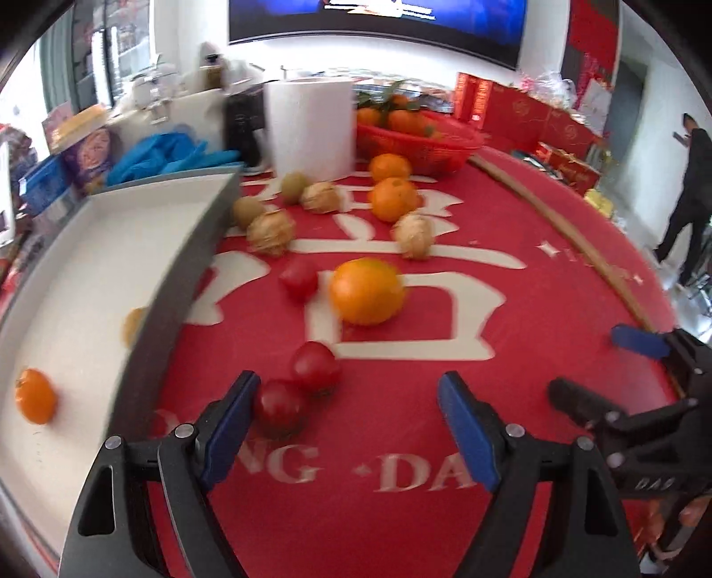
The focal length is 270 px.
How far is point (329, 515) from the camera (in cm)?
8.6
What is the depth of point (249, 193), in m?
0.226
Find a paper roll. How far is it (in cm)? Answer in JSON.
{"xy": [310, 113], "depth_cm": 18.4}
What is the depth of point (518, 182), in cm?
30.1
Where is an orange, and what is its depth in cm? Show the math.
Position in the image: (367, 291)
Edges: (331, 301), (401, 282)
Size in the image = √((401 − 331)² + (301 − 282)²) = 73 px
True size ≈ 3.5 cm
Distance = focal length × true size / size in the image = 270 × 3.5 / 73 = 12.9 cm
